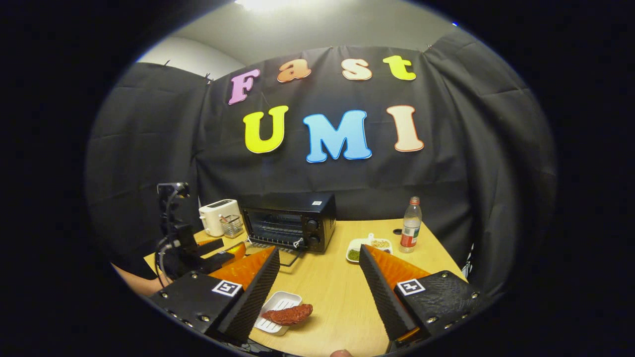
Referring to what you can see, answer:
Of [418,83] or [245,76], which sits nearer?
[418,83]

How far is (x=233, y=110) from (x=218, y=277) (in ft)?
3.973

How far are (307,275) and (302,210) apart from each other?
23.3 centimetres

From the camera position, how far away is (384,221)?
687 mm

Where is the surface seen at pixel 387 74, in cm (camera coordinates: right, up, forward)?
(41.2, 73.4, 68.3)

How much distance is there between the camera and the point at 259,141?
888 mm

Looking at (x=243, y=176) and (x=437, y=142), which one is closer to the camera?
(x=437, y=142)

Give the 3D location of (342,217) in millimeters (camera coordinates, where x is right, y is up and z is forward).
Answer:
(119, -213, 803)

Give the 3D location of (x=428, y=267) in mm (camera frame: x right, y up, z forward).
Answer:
(325, -291, 323)

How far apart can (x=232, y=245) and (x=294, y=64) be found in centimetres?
127.1

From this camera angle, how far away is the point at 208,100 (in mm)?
958

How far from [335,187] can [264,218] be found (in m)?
0.390

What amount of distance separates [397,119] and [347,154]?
35.5 centimetres

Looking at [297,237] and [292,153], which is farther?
[292,153]

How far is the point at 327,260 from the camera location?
0.464 m

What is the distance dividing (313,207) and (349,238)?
0.729 feet

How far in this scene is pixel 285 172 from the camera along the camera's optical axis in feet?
2.849

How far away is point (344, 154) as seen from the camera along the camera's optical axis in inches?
30.80

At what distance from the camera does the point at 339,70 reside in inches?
29.14

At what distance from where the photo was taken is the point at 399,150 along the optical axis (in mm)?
713

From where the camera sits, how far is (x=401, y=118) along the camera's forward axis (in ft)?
2.284
